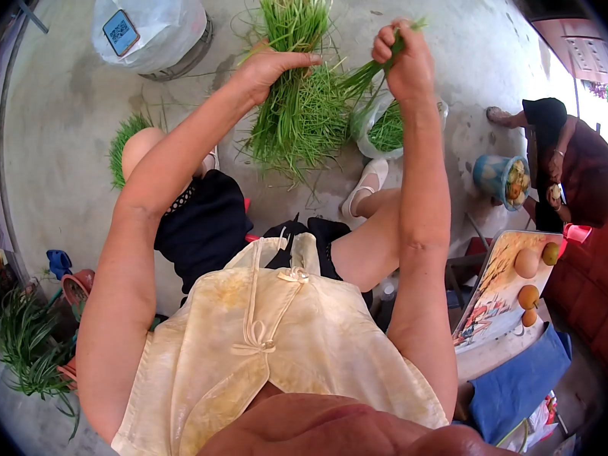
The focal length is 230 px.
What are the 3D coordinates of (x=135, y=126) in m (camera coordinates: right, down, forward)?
(-0.608, -0.366, 0.627)

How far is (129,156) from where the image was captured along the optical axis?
10.81 inches

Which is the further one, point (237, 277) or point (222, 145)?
point (222, 145)

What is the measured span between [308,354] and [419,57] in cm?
35.0

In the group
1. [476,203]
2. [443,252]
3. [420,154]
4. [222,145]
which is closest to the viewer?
[420,154]

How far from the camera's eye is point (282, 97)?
0.30 metres

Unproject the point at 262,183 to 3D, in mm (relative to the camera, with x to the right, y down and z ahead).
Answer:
(-141, -151, 778)

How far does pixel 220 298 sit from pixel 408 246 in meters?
0.28

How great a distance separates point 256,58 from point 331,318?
0.33 m

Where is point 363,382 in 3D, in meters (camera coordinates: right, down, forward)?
(0.060, 0.152, 0.187)

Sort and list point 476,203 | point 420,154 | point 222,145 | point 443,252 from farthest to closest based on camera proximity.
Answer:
point 476,203 → point 222,145 → point 443,252 → point 420,154

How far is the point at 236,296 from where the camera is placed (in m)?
0.27

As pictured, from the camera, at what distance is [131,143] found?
0.28m

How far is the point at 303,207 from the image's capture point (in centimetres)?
84.9

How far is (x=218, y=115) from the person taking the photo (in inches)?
9.88

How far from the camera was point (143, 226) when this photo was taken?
248 mm

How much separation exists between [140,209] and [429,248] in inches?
16.41

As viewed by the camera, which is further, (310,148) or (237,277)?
(310,148)

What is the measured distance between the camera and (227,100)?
242 mm

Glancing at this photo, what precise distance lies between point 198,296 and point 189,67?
0.78m

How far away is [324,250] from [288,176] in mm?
364

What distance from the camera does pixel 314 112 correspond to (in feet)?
2.27

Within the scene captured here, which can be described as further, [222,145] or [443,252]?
[222,145]
